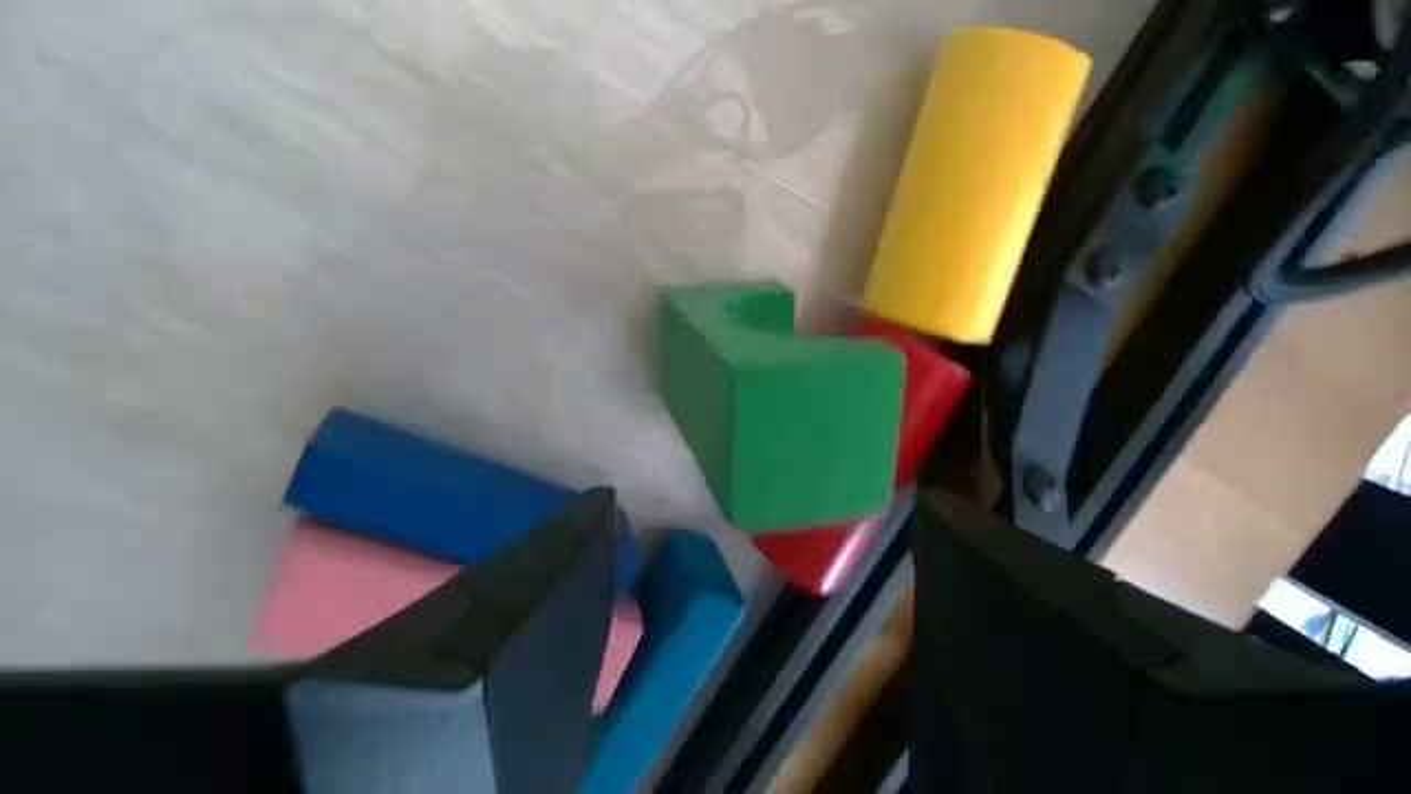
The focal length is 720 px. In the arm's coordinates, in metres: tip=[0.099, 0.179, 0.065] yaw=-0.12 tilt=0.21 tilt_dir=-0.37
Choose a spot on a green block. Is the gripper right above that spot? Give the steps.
Green block: pixel (781, 398)
Going straight down, the gripper lands at: (740, 454)
Error right in the image: about 0.007 m
Error up in the image: about 0.010 m
Image right, in the arm's axes = (cos(yaw), sin(yaw)) = (cos(-0.12), sin(-0.12)) = (0.993, -0.120)
Image up, in the arm's axes = (-sin(yaw), cos(yaw)) = (0.120, 0.993)
Move = error right * image right + error up * image up = 0.007 * (0.993, -0.120) + 0.010 * (0.120, 0.993) = (0.008, 0.009) m
Target = tip + move = (0.099, 0.179) + (0.008, 0.009) = (0.107, 0.188) m
Distance to move = sqrt(0.008^2 + 0.009^2) = 0.012 m
Lined up (within 0.02 m)? 0.012 < 0.02, so yes
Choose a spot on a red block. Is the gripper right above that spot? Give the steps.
Red block: pixel (816, 554)
Going straight down, the gripper lands at: (740, 454)
Error right in the image: about 0.025 m
Error up in the image: about -0.041 m
Image right, in the arm's axes = (cos(yaw), sin(yaw)) = (cos(-0.12), sin(-0.12)) = (0.993, -0.120)
Image up, in the arm's axes = (-sin(yaw), cos(yaw)) = (0.120, 0.993)
Move = error right * image right + error up * image up = 0.025 * (0.993, -0.120) + (-0.041) * (0.120, 0.993) = (0.020, -0.044) m
Target = tip + move = (0.099, 0.179) + (0.020, -0.044) = (0.119, 0.135) m
Distance to move = sqrt(0.020^2 + (-0.044)^2) = 0.048 m
Lined up (within 0.02 m)? 0.048 >= 0.02, so no
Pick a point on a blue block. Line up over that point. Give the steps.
Blue block: pixel (408, 492)
Going straight down, the gripper lands at: (740, 454)
Error right in the image: about -0.063 m
Error up in the image: about -0.016 m
Image right, in the arm's axes = (cos(yaw), sin(yaw)) = (cos(-0.12), sin(-0.12)) = (0.993, -0.120)
Image up, in the arm's axes = (-sin(yaw), cos(yaw)) = (0.120, 0.993)
Move = error right * image right + error up * image up = -0.063 * (0.993, -0.120) + (-0.016) * (0.120, 0.993) = (-0.064, -0.008) m
Target = tip + move = (0.099, 0.179) + (-0.064, -0.008) = (0.035, 0.171) m
Distance to move = sqrt((-0.064)^2 + (-0.008)^2) = 0.064 m
Already lined up (within 0.02 m)? 0.064 >= 0.02, so no
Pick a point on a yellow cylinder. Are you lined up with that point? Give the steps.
Yellow cylinder: pixel (1006, 76)
Going straight down, the gripper lands at: (740, 454)
Error right in the image: about 0.065 m
Error up in the image: about 0.062 m
Image right, in the arm's axes = (cos(yaw), sin(yaw)) = (cos(-0.12), sin(-0.12)) = (0.993, -0.120)
Image up, in the arm's axes = (-sin(yaw), cos(yaw)) = (0.120, 0.993)
Move = error right * image right + error up * image up = 0.065 * (0.993, -0.120) + 0.062 * (0.120, 0.993) = (0.072, 0.054) m
Target = tip + move = (0.099, 0.179) + (0.072, 0.054) = (0.171, 0.233) m
Distance to move = sqrt(0.072^2 + 0.054^2) = 0.090 m
Lined up (within 0.02 m)? 0.090 >= 0.02, so no
